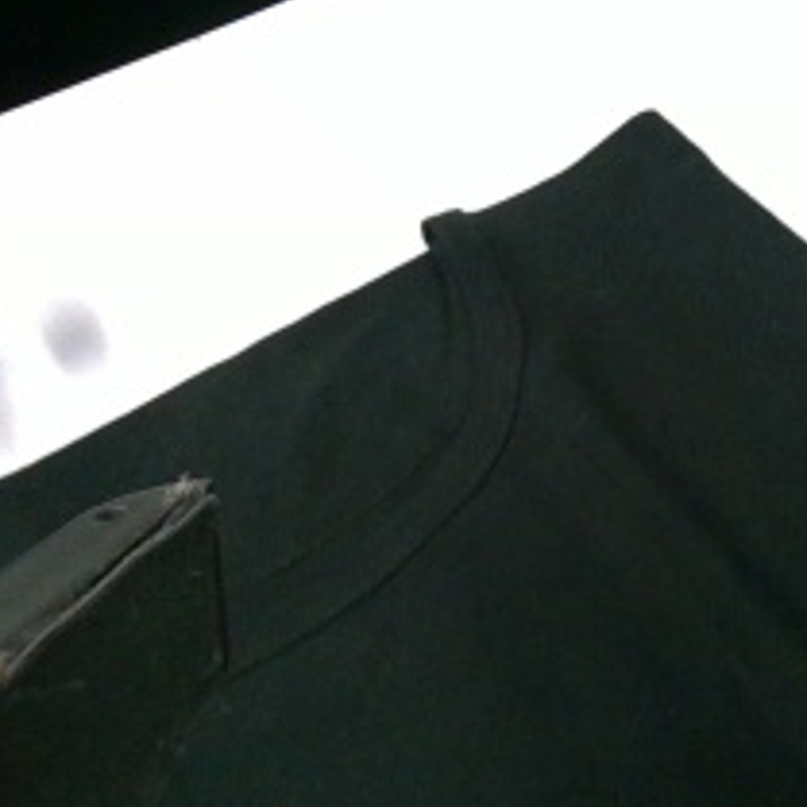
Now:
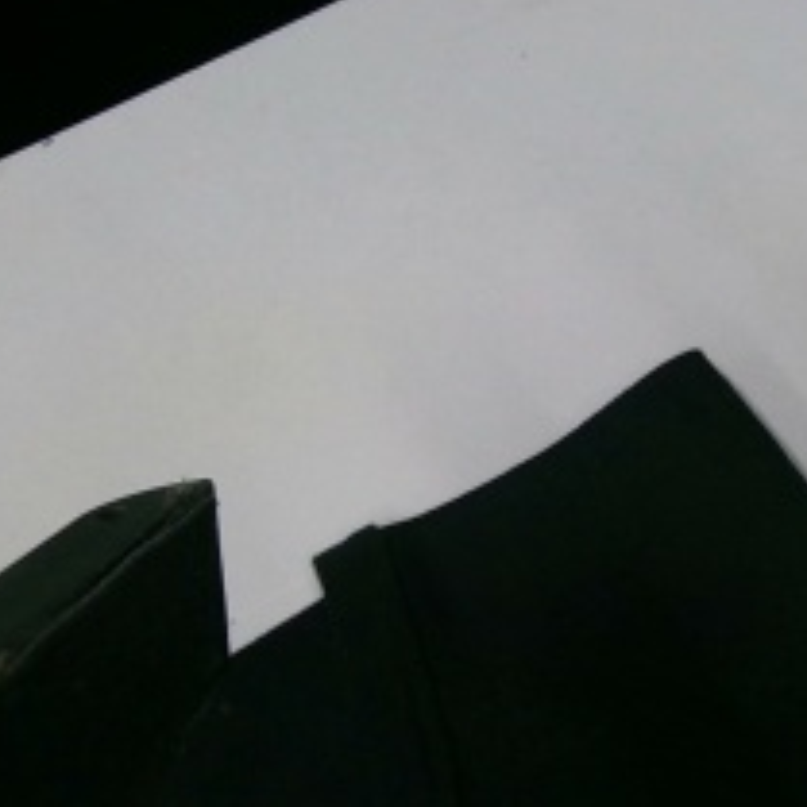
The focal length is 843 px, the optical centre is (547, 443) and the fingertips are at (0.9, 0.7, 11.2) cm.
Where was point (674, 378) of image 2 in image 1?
[638, 128]
